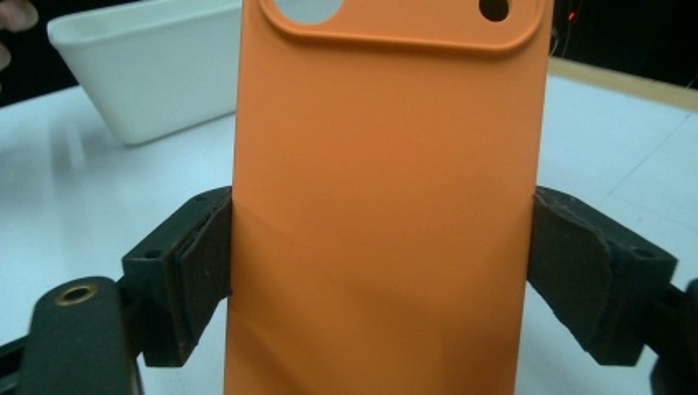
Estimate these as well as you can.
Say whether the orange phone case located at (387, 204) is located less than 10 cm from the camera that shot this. Yes
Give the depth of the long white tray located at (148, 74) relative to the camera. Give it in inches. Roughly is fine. Somewhere near 11 in.
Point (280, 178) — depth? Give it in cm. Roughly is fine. 8 cm from the camera.
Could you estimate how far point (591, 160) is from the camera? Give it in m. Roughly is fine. I'd estimate 0.26 m.
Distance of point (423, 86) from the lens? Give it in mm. 75 mm, roughly.
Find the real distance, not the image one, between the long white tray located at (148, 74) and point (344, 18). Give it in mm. My estimate is 273 mm.
